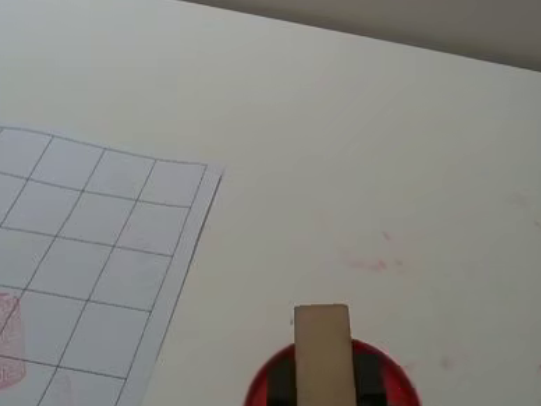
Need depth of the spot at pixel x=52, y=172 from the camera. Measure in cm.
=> 27.7 cm
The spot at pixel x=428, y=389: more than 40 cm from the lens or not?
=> no
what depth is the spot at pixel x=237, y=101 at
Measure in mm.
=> 315 mm
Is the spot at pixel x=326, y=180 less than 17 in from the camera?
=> yes
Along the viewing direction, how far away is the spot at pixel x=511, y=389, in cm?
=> 21.1 cm
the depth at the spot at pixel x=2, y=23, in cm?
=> 34.0 cm
